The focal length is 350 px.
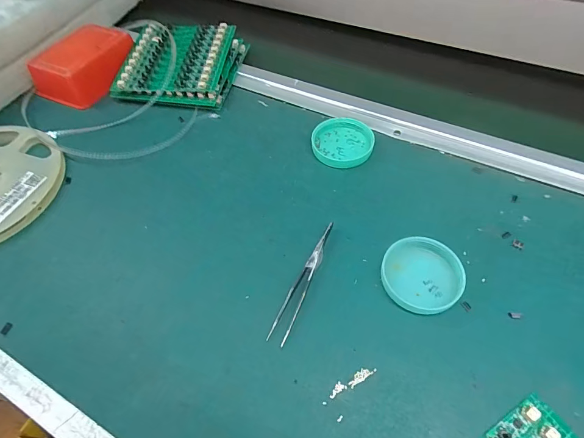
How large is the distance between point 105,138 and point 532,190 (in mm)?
479

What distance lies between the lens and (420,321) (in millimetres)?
278

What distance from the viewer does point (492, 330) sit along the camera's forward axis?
270mm

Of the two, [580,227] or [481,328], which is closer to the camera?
[481,328]

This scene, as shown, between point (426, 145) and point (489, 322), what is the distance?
0.200 meters

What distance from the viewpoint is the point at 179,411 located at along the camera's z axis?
0.247 metres

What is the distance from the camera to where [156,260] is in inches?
12.70

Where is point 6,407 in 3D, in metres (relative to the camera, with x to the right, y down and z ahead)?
(-0.770, 0.508, 0.947)

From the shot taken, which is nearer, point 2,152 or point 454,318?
point 454,318

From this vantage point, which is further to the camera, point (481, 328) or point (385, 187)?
point (385, 187)

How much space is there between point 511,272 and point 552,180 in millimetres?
125

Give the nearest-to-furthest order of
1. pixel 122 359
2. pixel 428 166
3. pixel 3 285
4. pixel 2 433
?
1. pixel 122 359
2. pixel 3 285
3. pixel 428 166
4. pixel 2 433

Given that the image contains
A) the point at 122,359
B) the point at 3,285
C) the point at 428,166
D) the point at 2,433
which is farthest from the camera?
the point at 2,433

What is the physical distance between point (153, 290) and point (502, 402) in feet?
0.918

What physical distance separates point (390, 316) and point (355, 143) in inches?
7.83

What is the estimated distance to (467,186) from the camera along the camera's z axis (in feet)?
1.167

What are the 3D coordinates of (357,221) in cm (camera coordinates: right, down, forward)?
(6.3, 0.2, 33.6)

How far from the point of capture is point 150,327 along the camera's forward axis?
28.3 cm

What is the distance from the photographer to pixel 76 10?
52.0cm

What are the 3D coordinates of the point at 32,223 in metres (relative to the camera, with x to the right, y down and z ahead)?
(-0.262, 0.005, 0.356)

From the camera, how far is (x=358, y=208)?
344mm

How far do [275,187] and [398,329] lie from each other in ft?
0.593

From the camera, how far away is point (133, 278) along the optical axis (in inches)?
12.36
